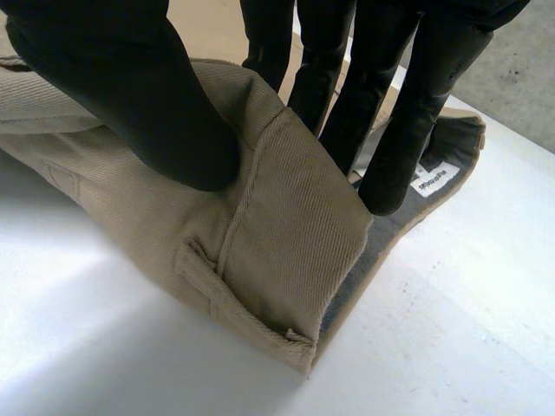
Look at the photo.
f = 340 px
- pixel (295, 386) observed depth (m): 0.127
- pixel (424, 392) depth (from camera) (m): 0.140
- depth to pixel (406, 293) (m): 0.182
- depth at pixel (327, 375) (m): 0.134
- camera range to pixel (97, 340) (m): 0.118
